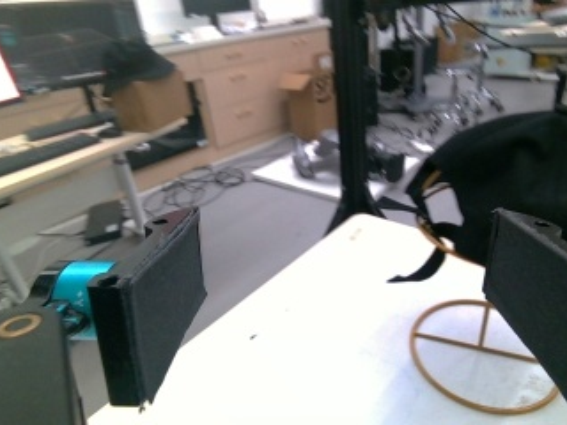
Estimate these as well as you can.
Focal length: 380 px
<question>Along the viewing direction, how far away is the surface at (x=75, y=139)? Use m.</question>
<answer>About 1.41 m</answer>
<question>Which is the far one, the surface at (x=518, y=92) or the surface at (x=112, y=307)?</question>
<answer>The surface at (x=518, y=92)</answer>
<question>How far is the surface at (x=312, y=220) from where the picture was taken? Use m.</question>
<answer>About 1.96 m</answer>
